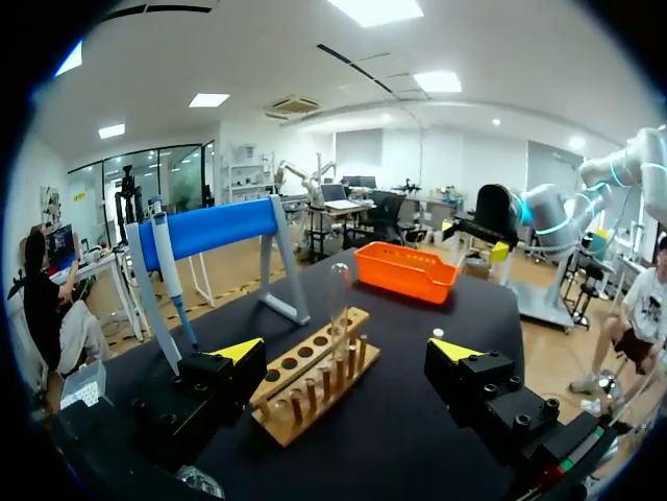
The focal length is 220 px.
How far is the spot at (x=513, y=335) located from the spot at (x=433, y=413) in metres? Answer in a sentence.

They're about 0.31m apart.

dist the spot at (x=425, y=179) to the spot at (x=494, y=126) in metres? Tell me briefly.

Somewhere around 2.16m.

The spot at (x=414, y=137) is how far from the camera in metres? Tell me briefly.

Somewhere near 4.62m.

Tell me if the spot at (x=480, y=351) is beyond 0.67m from the camera. Answer yes or no.

No

What's the 3D distance the spot at (x=286, y=314) to the spot at (x=414, y=137) in metres? Tell me briefly.

Estimated: 5.52m.

quick check: the spot at (x=494, y=126) or the spot at (x=286, y=314) closer to cam? Answer in a sentence.

That would be the spot at (x=286, y=314).

Guess how far the spot at (x=433, y=413) is from the lens. (Unit: metres) Answer in a sentence.

That's 0.26m.

nearer the camera? the spot at (x=513, y=335) or the spot at (x=425, y=179)
Answer in a sentence.

Pretty sure it's the spot at (x=513, y=335).

